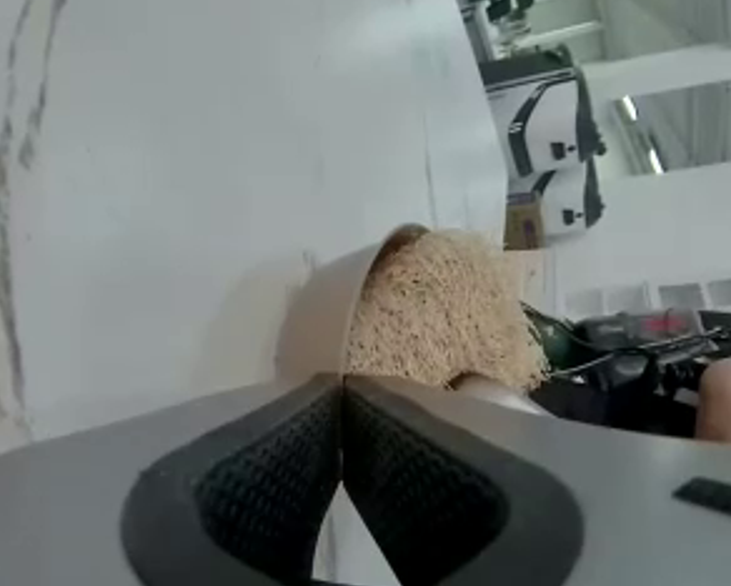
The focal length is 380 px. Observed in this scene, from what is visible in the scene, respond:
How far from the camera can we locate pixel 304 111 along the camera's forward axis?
16.9cm

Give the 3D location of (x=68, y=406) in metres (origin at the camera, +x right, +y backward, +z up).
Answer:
(-0.077, -0.086, -0.035)

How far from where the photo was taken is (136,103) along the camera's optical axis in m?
0.095

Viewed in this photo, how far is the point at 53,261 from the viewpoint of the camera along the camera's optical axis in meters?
0.080

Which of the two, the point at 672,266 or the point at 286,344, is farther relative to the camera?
the point at 672,266

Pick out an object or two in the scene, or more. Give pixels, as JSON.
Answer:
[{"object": "scrubber", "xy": [444, 311]}]

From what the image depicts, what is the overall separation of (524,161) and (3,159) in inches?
92.76

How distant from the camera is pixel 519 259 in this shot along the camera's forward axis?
210.0 cm

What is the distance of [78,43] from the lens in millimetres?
75

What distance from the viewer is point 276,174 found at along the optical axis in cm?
15.4

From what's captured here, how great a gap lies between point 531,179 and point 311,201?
2426 mm

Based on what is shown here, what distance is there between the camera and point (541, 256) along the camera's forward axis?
6.747ft

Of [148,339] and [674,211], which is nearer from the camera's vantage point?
[148,339]

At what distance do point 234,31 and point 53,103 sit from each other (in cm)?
8.5

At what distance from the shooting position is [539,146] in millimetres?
1949

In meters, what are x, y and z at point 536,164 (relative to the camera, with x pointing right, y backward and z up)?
(1.037, -2.069, 0.724)

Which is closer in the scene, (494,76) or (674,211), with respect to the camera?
(494,76)

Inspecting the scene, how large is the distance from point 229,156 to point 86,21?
69mm
